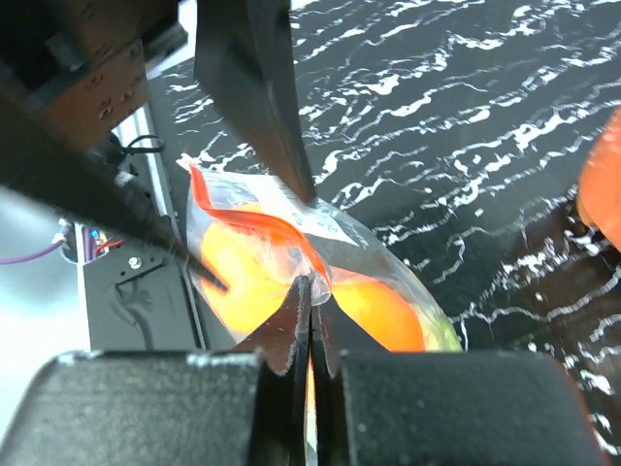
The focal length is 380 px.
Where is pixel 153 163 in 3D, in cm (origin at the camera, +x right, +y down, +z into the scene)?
(-22.3, -10.2, 52.6)

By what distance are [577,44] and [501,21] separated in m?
0.101

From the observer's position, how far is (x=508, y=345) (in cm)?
34.2

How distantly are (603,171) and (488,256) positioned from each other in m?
0.120

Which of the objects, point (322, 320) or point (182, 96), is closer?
point (322, 320)

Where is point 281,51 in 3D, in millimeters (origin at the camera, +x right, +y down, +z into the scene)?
(-11, -60, 123)

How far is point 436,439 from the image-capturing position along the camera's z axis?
3.0 cm

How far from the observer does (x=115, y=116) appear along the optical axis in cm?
14.5

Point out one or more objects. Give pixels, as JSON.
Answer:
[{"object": "red-orange zip strip", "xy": [262, 228]}, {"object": "bag", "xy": [388, 262]}]

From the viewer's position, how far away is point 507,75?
18.68 inches

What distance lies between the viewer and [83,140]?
0.141 m

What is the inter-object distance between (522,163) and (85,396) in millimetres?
469

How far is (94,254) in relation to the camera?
48.3 cm

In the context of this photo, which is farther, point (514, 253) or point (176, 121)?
point (176, 121)

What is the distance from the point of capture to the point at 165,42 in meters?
0.148

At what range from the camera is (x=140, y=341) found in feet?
1.361

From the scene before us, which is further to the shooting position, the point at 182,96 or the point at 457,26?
the point at 182,96

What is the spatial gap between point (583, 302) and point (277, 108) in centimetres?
35.1
